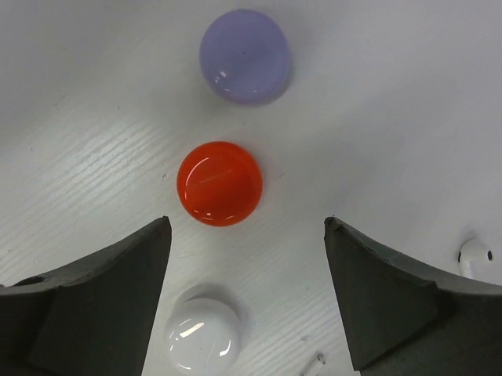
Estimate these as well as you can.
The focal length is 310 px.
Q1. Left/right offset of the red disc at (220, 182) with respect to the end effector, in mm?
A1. 15 millimetres to the left

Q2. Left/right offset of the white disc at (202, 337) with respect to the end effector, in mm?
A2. 28 millimetres to the left

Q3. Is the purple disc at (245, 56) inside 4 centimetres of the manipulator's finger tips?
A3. No

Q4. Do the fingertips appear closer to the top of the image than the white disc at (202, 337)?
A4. Yes

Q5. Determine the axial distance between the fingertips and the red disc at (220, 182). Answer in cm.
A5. 2.8 centimetres

